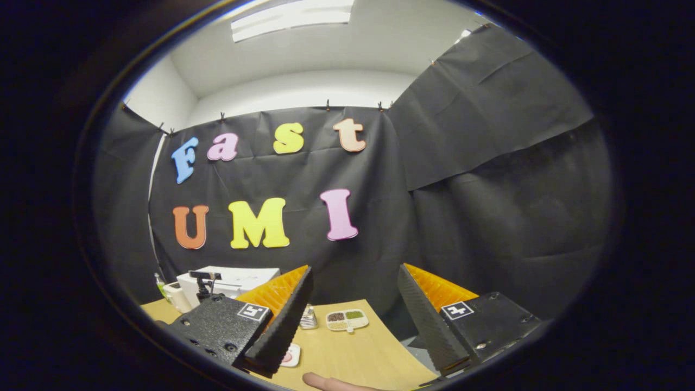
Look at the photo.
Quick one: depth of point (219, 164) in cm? 81.2 cm
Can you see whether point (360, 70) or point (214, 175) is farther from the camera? point (360, 70)
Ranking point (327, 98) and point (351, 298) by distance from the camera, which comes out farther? point (327, 98)
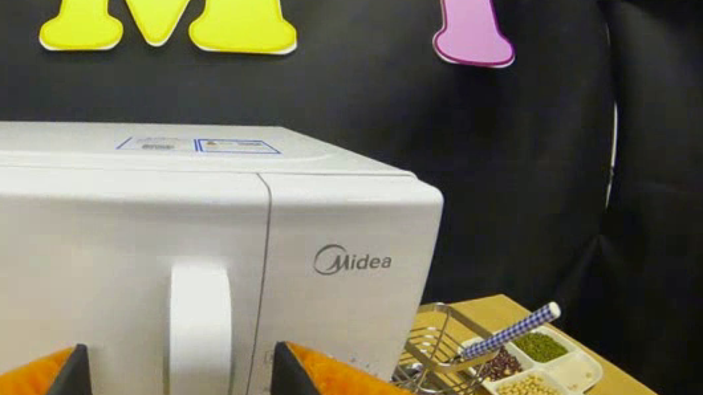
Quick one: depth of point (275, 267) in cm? 13.2 cm
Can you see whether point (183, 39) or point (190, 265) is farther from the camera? point (183, 39)
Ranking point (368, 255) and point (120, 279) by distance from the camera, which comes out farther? point (368, 255)
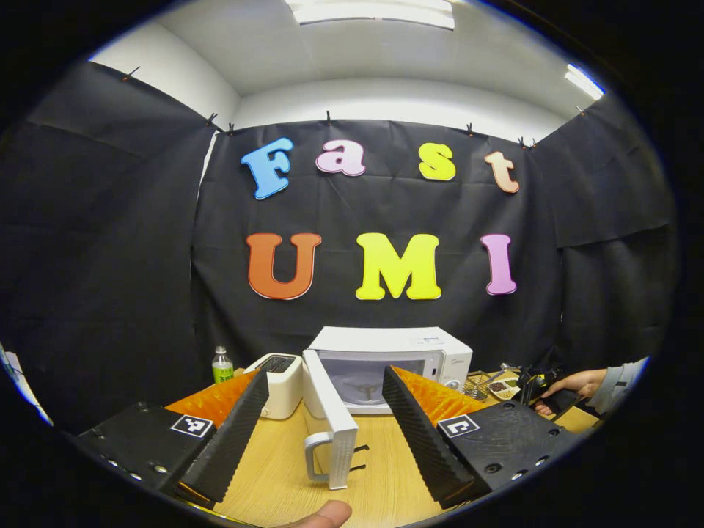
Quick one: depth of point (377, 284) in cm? 86.4 cm
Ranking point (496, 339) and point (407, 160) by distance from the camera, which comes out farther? point (407, 160)
